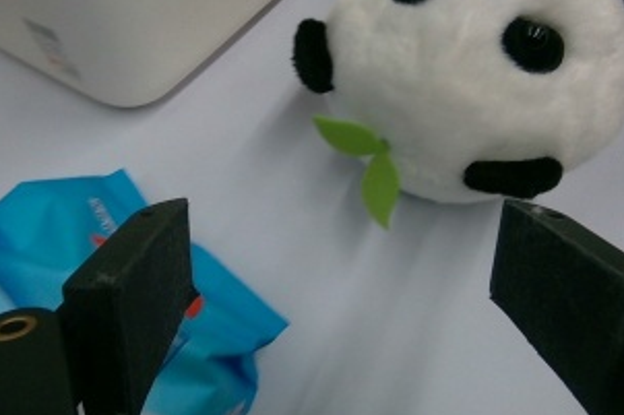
### Which border of the image, right or left, is nearer to the white fur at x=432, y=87?
right

### If the green leaf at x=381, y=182 were spun around to face directly toward the plush, which side of the picture would it be facing, right or left?
right

### Does moving the green leaf rightward, as the camera sees it, eat into the gap between it and the plush?
yes

### Which of the white fur or the green leaf sits with a smaller gap to the image's upper border?
the white fur

